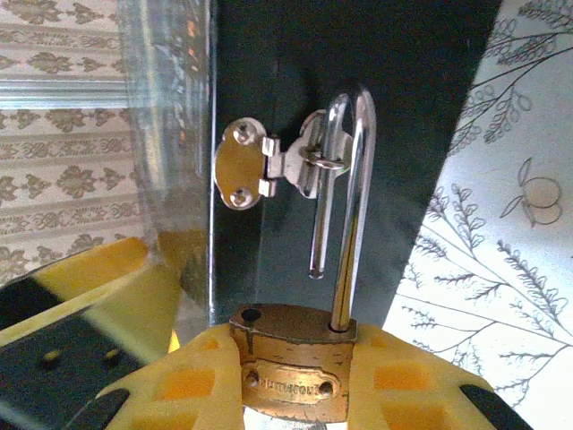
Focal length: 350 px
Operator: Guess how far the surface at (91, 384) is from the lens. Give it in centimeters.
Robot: 11.2 cm
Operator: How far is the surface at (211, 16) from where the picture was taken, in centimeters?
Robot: 7.2 cm
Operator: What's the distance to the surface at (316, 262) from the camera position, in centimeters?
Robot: 10.3 cm
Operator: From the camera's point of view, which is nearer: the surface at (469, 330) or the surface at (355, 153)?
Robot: the surface at (355, 153)
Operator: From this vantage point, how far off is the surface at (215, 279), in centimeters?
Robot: 10.4 cm
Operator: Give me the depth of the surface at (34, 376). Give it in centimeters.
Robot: 10.4 cm
